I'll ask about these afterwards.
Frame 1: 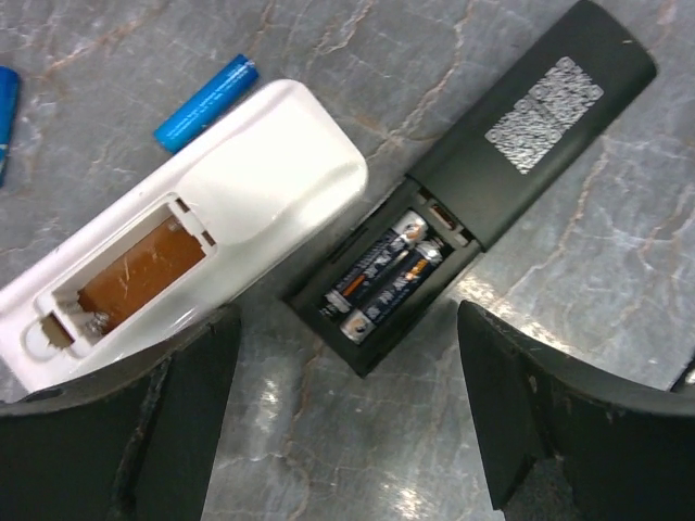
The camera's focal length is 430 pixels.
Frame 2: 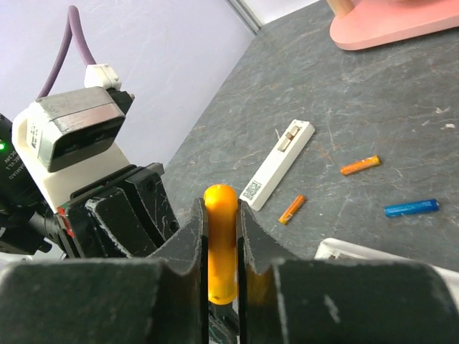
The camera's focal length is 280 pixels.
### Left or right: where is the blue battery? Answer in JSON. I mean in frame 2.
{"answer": "right"}

